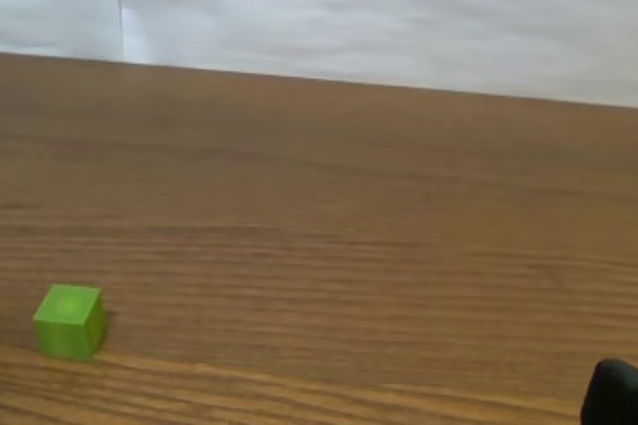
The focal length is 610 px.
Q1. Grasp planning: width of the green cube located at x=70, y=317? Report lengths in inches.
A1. Edge to edge, the green cube located at x=70, y=317 spans 1.4in.

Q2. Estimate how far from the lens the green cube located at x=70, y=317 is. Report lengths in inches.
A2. The green cube located at x=70, y=317 has a depth from the camera of 12.2in.

